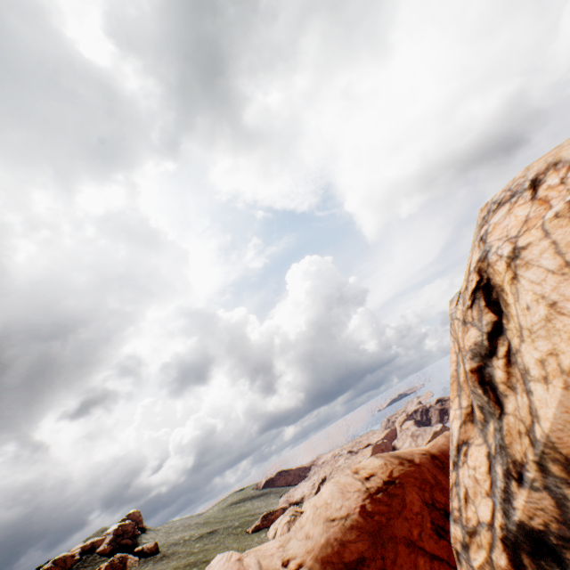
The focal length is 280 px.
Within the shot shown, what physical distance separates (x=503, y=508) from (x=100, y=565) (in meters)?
99.9

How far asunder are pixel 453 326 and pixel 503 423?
3.54 meters

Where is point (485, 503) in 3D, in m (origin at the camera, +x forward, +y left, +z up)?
(7.51, -5.29, -5.76)

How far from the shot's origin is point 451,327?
35.6 feet

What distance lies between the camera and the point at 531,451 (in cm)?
623

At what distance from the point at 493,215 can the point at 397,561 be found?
1367 cm

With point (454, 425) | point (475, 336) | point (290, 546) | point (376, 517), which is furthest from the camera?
point (290, 546)

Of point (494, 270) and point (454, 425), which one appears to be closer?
point (494, 270)

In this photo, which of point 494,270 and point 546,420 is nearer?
point 546,420

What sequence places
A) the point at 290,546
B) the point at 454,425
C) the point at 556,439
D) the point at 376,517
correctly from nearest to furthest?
1. the point at 556,439
2. the point at 454,425
3. the point at 376,517
4. the point at 290,546

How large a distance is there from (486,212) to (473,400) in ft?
19.5

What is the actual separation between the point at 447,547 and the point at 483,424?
309 inches

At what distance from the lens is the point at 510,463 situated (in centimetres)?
685

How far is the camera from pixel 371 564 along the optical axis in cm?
1148

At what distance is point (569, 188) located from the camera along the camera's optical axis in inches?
237

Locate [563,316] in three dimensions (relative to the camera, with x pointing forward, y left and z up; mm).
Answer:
(5785, -5650, -642)

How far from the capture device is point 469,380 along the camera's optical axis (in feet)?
27.1

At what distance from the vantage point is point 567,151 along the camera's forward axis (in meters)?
6.48

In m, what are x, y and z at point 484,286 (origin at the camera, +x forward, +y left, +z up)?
(8.32, -5.84, -0.04)

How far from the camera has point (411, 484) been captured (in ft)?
43.3

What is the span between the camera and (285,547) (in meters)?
14.0

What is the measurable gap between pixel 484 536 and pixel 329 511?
8.20 metres

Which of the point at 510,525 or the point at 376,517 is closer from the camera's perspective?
the point at 510,525
